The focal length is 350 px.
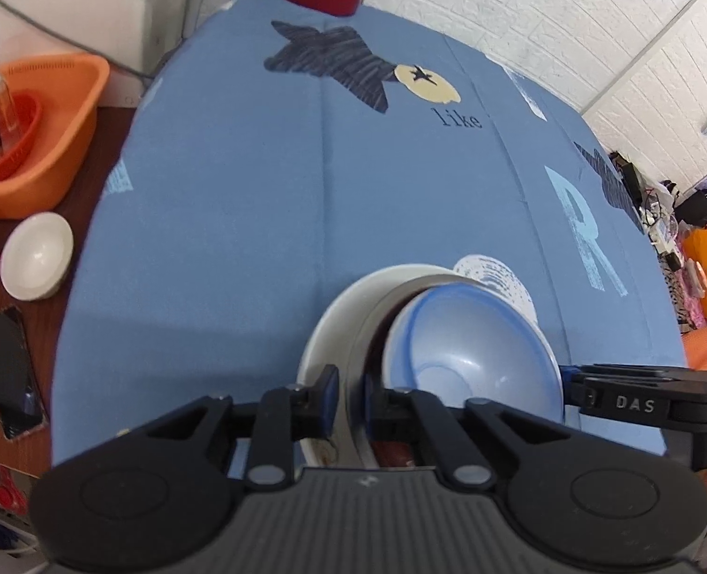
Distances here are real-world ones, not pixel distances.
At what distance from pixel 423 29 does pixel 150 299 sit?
0.69 m

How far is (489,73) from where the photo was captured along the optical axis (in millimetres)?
564

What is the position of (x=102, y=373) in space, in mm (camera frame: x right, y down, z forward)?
(-151, 51, 165)

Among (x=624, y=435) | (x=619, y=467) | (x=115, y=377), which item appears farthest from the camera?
(x=624, y=435)

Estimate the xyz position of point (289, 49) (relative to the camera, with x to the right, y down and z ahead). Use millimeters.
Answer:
(-84, -294, 360)

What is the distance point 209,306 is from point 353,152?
0.636ft

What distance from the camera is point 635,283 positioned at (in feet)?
1.43

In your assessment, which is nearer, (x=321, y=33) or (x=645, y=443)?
(x=645, y=443)

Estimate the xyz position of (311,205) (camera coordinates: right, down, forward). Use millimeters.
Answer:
(-33, -64, 268)

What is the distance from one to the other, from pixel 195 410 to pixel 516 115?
2.038 ft

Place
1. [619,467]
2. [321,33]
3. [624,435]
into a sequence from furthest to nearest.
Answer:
[321,33]
[624,435]
[619,467]

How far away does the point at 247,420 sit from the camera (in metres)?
0.09

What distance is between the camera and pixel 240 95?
296 mm

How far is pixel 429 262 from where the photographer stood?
0.935 feet

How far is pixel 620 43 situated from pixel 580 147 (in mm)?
364

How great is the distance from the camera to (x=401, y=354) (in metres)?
0.15

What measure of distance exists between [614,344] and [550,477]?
412mm

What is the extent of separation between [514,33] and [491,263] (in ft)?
2.09

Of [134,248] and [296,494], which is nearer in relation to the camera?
[296,494]

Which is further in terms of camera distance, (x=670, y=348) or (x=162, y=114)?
(x=670, y=348)

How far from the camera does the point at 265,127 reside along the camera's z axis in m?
0.29

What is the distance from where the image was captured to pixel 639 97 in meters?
0.64

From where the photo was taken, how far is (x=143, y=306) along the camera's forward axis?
0.19 m
